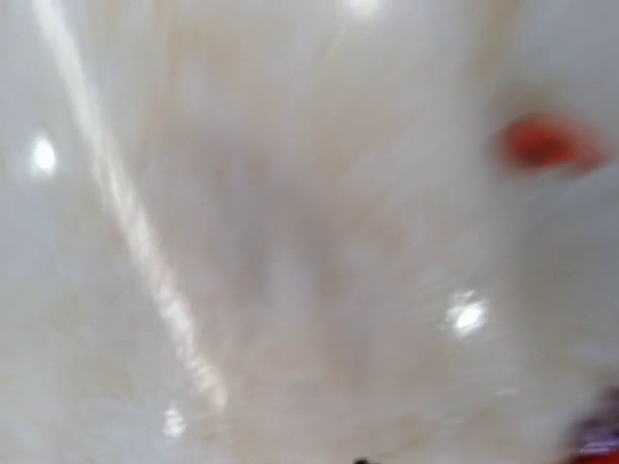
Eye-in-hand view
**Checking: how far is point (30, 43) from my camera right now (inches)? Number only.**
4

**Give me the depth of point (535, 189). I need it in inches. Number only.**
5

**Would point (602, 53) be more than 10 inches from the camera in this shot? Yes or no?**
no

**How far does point (477, 194) lie from the point of view of this shot (inches)? Number only.**
5

